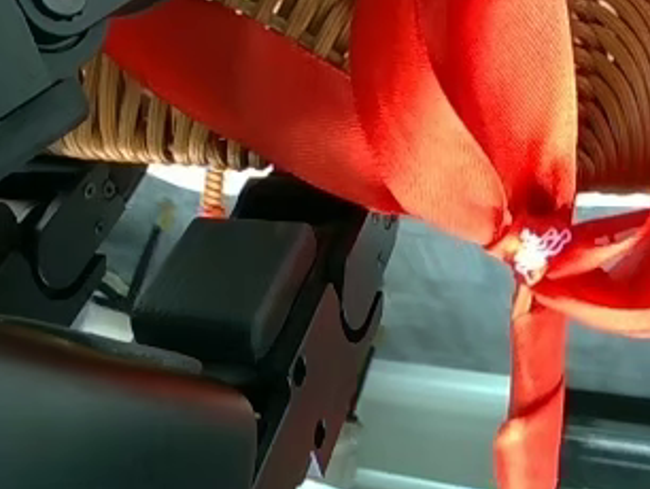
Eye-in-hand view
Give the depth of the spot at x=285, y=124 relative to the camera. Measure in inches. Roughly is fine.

5 inches, roughly.

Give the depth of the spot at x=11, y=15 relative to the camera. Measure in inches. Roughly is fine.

3 inches, roughly.

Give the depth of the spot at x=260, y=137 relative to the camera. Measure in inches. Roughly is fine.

5 inches, roughly.

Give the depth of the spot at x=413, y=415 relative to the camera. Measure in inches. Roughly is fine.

118 inches, roughly.

